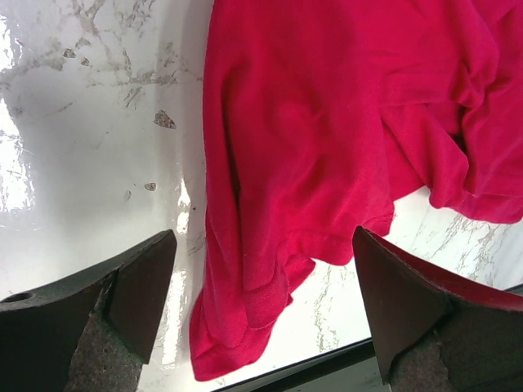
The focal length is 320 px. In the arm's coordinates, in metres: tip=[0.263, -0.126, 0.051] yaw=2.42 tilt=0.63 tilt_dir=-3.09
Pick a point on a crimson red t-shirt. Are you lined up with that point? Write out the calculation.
Crimson red t-shirt: at (344, 105)
Where the gripper would land, going straight down: (258, 233)
Gap right in the image ≈ 0.052 m
Gap up in the image ≈ 0.054 m
Image right, in the arm's axes = (cos(yaw), sin(yaw)) = (cos(2.42), sin(2.42)) = (-0.751, 0.661)
Image up, in the arm's axes = (-sin(yaw), cos(yaw)) = (-0.661, -0.751)
Move = gap right · image right + gap up · image up = 0.052 · (-0.751, 0.661) + 0.054 · (-0.661, -0.751) = (-0.075, -0.006) m
Target = tip + move = (0.263, -0.126) + (-0.075, -0.006) = (0.188, -0.132) m
Distance to move = √((-0.075)² + (-0.006)²) = 0.075 m
Lined up (within 0.02 m)? 0.075 ≥ 0.02, so no
